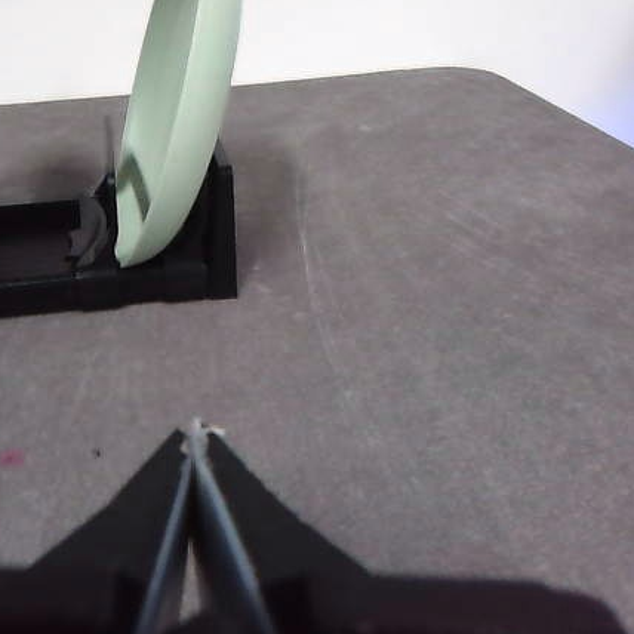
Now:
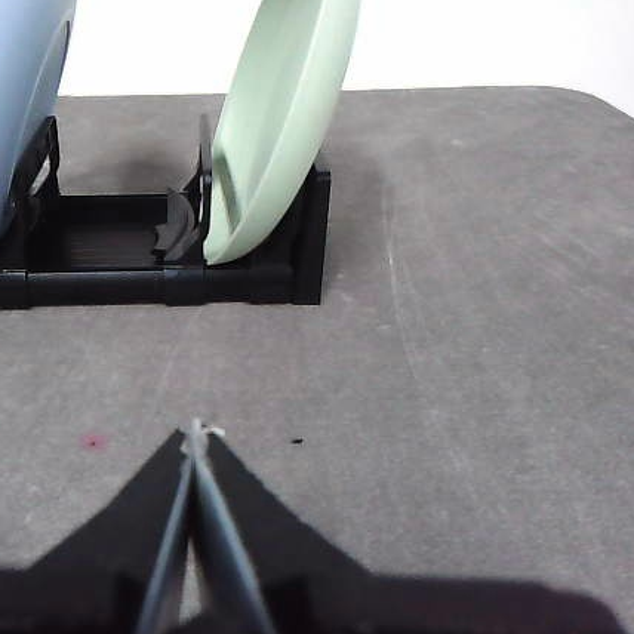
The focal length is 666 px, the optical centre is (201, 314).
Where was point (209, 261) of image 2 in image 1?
[122, 263]
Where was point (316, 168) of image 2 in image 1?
[217, 162]
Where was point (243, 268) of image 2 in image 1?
[158, 268]
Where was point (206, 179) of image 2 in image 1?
[111, 181]
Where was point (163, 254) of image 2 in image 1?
[76, 259]
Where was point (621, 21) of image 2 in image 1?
out of view
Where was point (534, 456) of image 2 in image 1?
[444, 427]
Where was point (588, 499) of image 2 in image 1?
[496, 463]
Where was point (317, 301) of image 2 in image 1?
[234, 294]
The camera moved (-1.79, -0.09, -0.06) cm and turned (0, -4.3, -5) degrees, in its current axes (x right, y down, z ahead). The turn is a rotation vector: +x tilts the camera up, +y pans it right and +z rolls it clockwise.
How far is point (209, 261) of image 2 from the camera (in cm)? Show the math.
In image 1: (122, 263)
Lens distortion: small
Without the rotation = (122, 263) rotated by (0, 4.3, 5) degrees = (177, 259)
Disparity in x = 177 - 209 = -32 px
Pixels from centre = 177 - 201 = -24 px
Depth = (focal length * move right - pixels from centre * move ahead) / disparity = (666 * (-1.79) - (-24) * (-0.06)) / (-32) = (-1192.14 - 1.44) / (-32) = -1193.58 / (-32) = 37.3 cm
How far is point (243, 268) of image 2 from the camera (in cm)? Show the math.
In image 1: (158, 268)
Lens distortion: small
Without the rotation = (158, 268) rotated by (0, 4.3, 5) degrees = (212, 267)
Disparity in x = 212 - 243 = -31 px
Pixels from centre = 212 - 201 = 11 px
Depth = (focal length * move right - pixels from centre * move ahead) / disparity = (666 * (-1.79) - 11 * (-0.06)) / (-31) = (-1192.14 - (-0.66)) / (-31) = -1191.48 / (-31) = 38.4 cm
